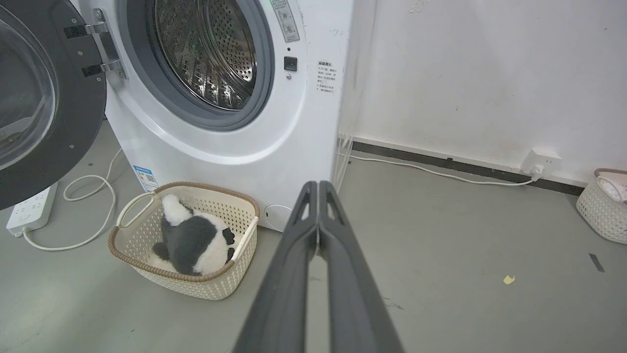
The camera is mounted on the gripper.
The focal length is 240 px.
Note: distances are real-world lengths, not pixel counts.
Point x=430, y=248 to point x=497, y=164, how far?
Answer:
48.7 cm
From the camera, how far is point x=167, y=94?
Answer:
53.8 cm
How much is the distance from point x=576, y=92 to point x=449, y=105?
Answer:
37.1 cm
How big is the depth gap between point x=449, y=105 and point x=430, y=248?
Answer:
13.6 cm
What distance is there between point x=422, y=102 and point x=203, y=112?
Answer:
71.8 cm
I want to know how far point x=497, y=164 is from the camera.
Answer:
89.7 cm
